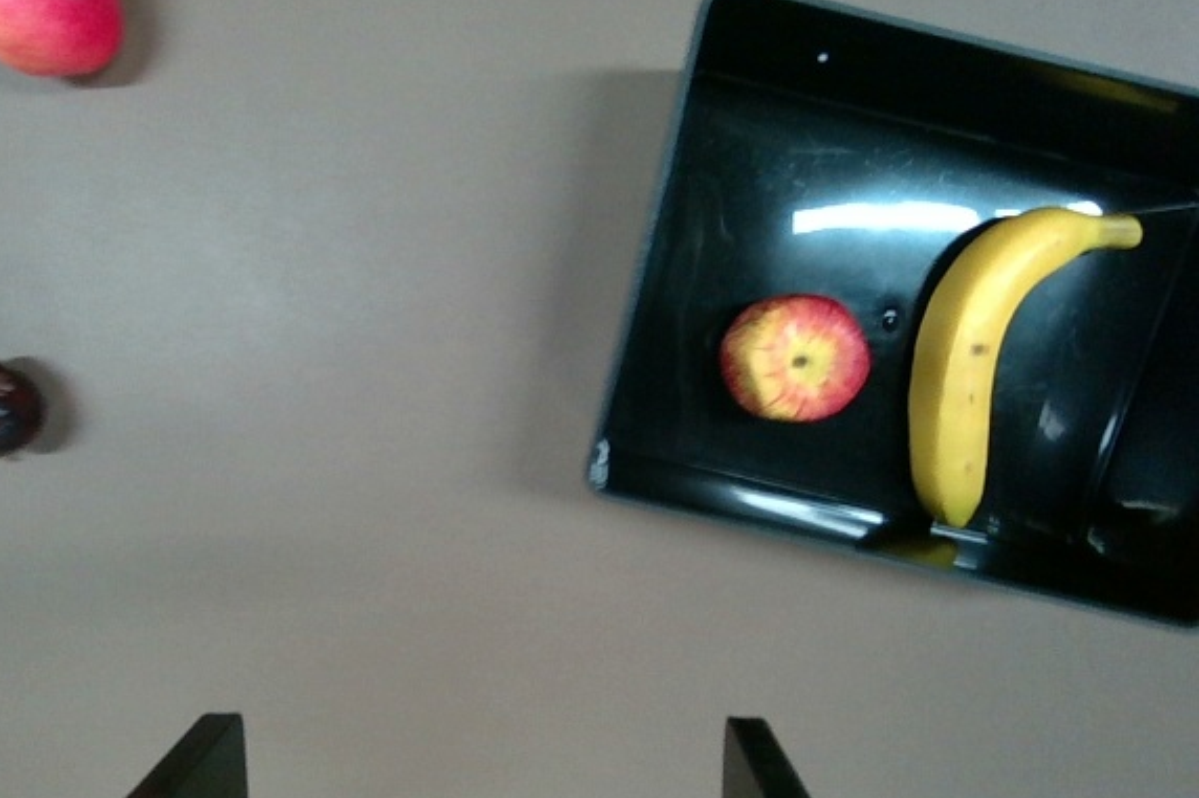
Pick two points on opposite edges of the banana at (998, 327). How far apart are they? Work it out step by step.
Actual size ≈ 16.0 cm
Opposite edges: (912, 470), (1070, 211)
Apparent size = √((1070 - 912)² + (470 - 211)²) = 303 px
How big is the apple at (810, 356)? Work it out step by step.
Actual size ≈ 7.4 cm
Opposite edges: (722, 369), (867, 348)
Apparent size = √((867 - 722)² + (369 - 348)²) = 147 px
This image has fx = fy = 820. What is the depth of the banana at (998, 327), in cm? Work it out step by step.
Depth = focal length · actual size / apparent size = 820 · 16.0 / 303 = 43.3 cm
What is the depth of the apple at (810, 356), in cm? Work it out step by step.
Depth = focal length · actual size / apparent size = 820 · 7.4 / 147 = 41.3 cm
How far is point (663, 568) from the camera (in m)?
0.51
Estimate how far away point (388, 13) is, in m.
0.46
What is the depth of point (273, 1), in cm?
45.8
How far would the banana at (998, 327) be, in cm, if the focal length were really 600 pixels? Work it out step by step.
Depth = focal length · actual size / apparent size = 600 · 16.0 / 303 = 31.7 cm
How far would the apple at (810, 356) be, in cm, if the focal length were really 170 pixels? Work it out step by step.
Depth = focal length · actual size / apparent size = 170 · 7.4 / 147 = 8.6 cm
